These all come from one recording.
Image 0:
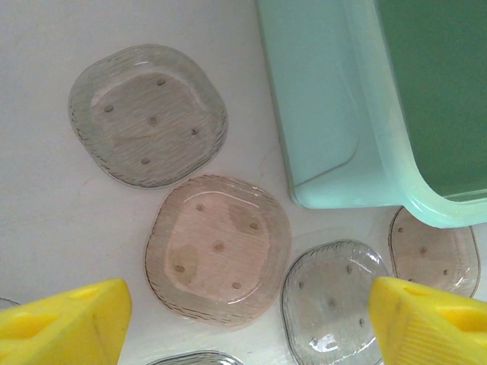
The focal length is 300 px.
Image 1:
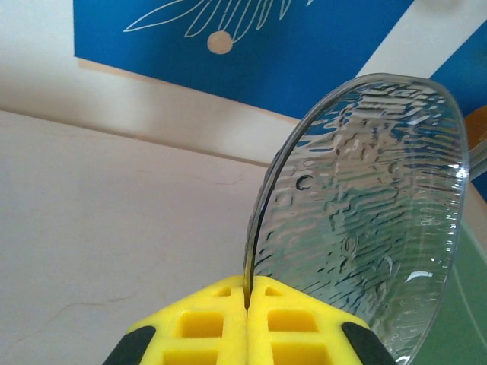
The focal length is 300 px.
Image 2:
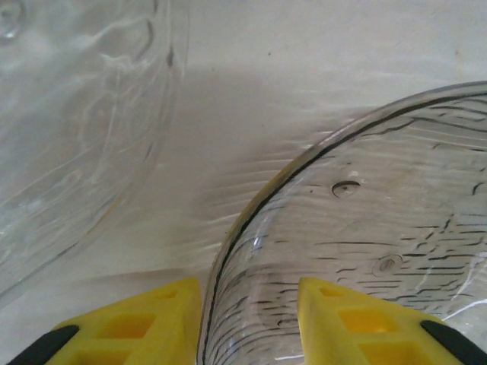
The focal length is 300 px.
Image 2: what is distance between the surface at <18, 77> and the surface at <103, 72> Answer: ~1.6 cm
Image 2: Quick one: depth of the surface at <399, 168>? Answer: ~9.0 cm
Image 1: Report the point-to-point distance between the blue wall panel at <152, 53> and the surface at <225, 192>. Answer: ~25.5 cm
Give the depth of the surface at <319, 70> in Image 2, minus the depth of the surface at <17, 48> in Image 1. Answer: -33.8 cm
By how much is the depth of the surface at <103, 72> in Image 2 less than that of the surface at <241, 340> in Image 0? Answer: 24.4 cm
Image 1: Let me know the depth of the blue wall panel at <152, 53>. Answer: ~42.9 cm
